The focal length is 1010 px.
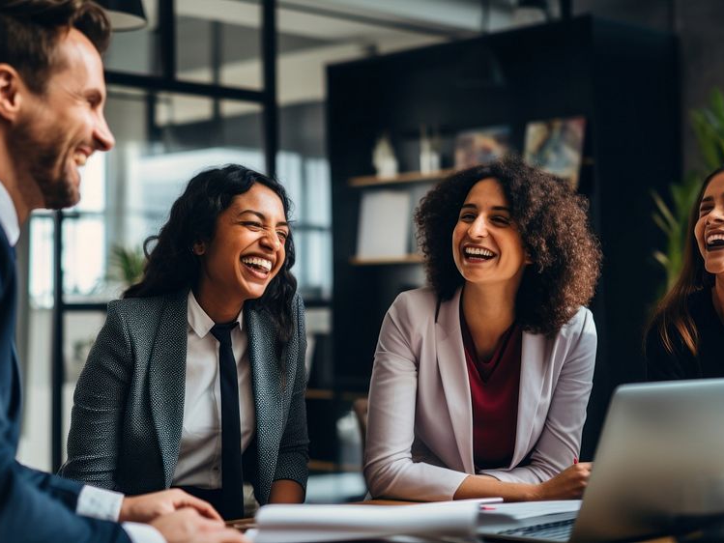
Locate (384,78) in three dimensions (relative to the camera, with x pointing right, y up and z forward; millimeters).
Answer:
(135, 1167, 6113)

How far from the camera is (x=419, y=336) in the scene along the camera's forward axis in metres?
2.25

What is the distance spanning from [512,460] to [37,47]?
1310 millimetres

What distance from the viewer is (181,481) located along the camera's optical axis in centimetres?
208

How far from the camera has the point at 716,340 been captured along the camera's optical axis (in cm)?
219

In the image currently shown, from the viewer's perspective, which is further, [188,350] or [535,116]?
[535,116]

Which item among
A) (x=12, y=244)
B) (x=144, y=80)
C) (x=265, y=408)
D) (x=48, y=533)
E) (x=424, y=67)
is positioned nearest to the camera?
(x=48, y=533)

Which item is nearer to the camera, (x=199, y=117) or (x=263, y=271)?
(x=263, y=271)

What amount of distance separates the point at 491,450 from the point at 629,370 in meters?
3.04

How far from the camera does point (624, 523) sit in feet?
4.32

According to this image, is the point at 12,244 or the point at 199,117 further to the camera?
the point at 199,117

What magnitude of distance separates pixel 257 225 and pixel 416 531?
119 centimetres

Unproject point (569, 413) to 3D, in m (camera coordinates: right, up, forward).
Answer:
(0.46, -0.31, 2.21)

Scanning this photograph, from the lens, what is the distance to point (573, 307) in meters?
2.30

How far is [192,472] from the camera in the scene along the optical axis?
208 centimetres

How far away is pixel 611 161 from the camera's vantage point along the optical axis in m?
5.00

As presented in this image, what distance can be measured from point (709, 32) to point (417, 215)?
3373 millimetres

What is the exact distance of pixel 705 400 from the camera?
1.24 metres

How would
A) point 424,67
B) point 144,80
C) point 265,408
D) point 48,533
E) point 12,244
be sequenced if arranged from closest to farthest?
point 48,533 < point 12,244 < point 265,408 < point 144,80 < point 424,67

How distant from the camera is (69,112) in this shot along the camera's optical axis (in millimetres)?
1364

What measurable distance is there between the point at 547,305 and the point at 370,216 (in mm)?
3798

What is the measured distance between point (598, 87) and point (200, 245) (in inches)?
131

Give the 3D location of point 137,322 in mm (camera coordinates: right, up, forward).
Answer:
(-460, -104, 2073)
